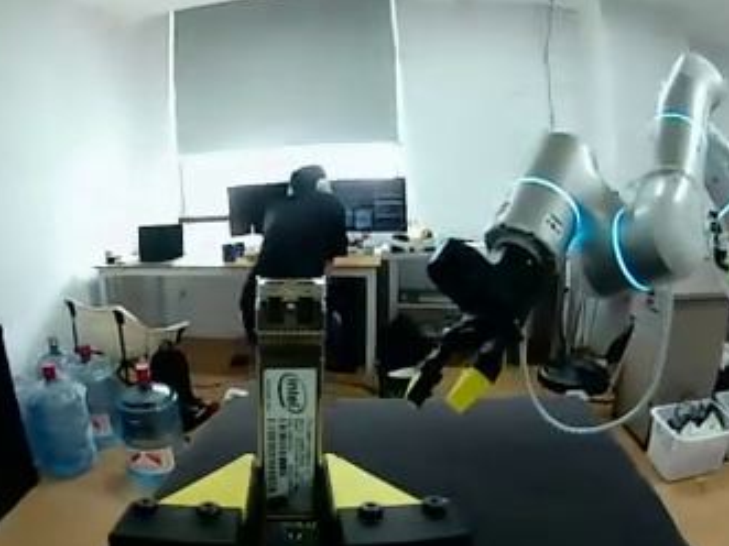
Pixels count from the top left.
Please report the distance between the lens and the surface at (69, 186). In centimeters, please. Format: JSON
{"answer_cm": 231.2}
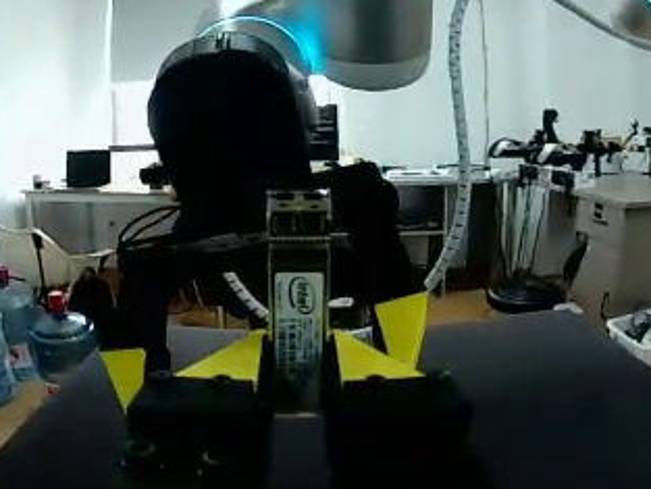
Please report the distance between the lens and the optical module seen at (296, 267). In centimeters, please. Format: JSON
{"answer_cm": 11.0}
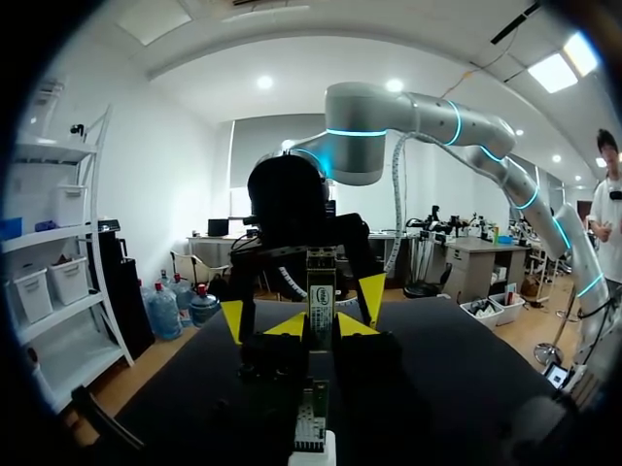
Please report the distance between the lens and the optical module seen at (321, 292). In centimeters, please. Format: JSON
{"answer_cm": 10.4}
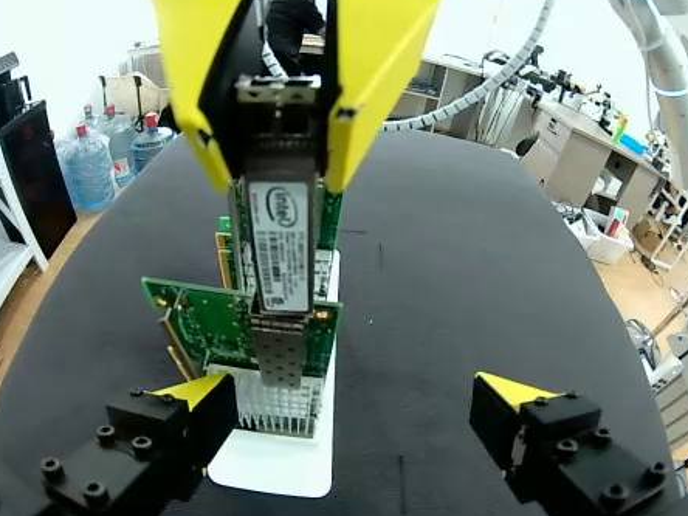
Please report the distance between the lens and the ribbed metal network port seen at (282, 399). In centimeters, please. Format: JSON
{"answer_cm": 14.0}
